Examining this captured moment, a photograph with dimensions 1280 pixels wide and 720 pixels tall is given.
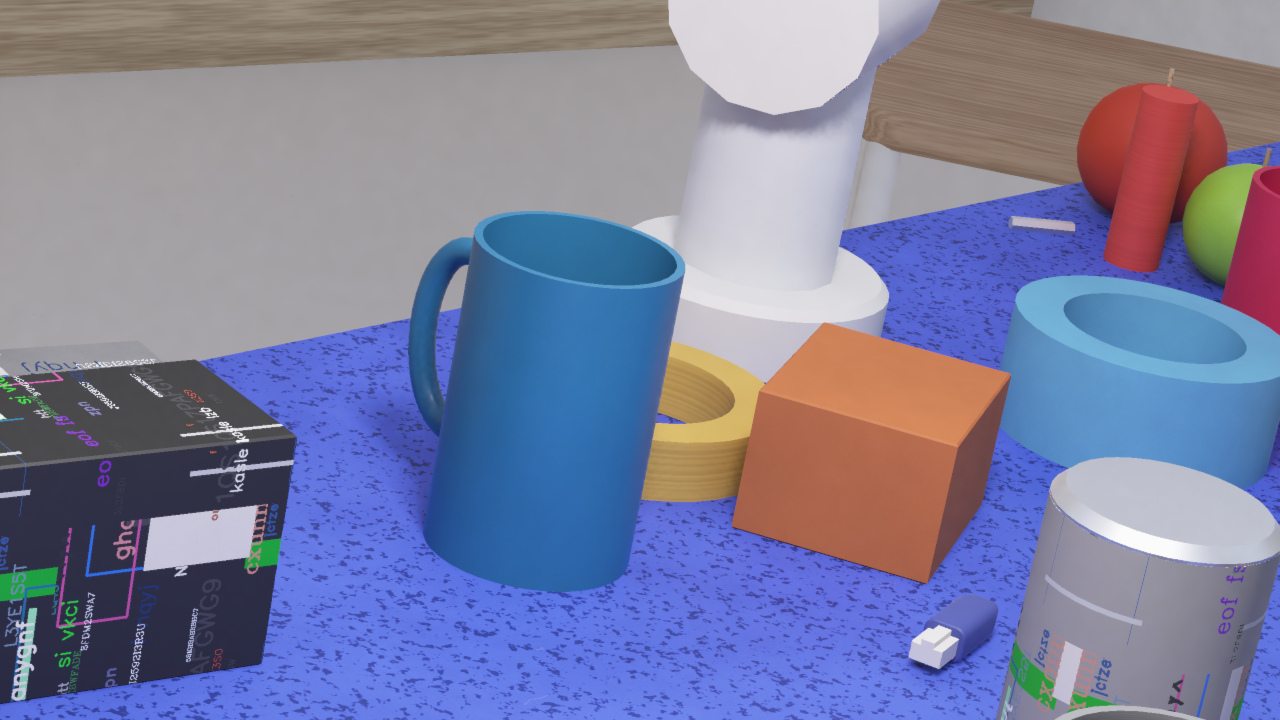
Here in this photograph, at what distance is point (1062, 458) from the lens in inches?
57.06

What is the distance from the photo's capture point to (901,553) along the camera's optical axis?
1312 mm

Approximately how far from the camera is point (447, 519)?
49.37 inches

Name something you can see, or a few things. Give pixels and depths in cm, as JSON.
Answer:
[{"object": "cylinder", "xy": [1150, 178], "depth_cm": 169.0}, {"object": "box", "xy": [870, 451], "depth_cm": 130.4}]

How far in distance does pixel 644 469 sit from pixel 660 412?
0.544 ft

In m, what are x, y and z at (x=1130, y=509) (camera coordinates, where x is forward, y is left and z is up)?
(1.114, -0.151, -0.046)

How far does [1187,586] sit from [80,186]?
2.81m

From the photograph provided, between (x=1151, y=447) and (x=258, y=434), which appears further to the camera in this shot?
(x=1151, y=447)

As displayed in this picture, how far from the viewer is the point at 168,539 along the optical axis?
1.11 meters

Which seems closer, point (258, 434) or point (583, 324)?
point (258, 434)

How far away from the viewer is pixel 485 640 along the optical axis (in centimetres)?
120.3

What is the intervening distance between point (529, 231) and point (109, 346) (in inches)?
6.28

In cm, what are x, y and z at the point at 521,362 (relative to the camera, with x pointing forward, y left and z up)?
(122.1, 4.0, -0.1)

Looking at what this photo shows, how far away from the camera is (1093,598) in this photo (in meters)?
1.11

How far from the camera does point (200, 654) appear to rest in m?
1.14

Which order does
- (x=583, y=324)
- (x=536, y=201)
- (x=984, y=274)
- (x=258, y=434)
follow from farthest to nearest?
(x=536, y=201), (x=984, y=274), (x=583, y=324), (x=258, y=434)

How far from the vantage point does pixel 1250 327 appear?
150.2cm

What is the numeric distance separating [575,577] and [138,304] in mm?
2305
